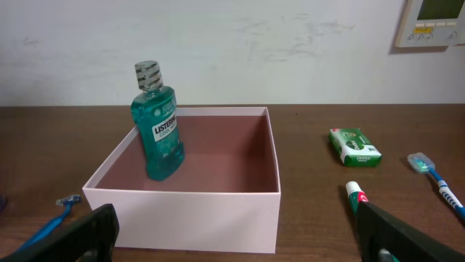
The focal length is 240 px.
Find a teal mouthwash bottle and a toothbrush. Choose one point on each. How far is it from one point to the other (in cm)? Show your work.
Teal mouthwash bottle: at (154, 104), depth ≈ 31.3 cm
Toothbrush: at (422, 164), depth ≈ 36.6 cm
Gap in the image plane ≈ 41.1 cm
Depth gap = 36.6 − 31.3 = 5.3 cm
Straight-line distance = √(gap in the image plane² + depth gap²) = √(41.1² + 5.3²) = 41.4 cm
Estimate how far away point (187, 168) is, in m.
0.398
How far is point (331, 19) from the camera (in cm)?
52.7
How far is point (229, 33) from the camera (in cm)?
55.4
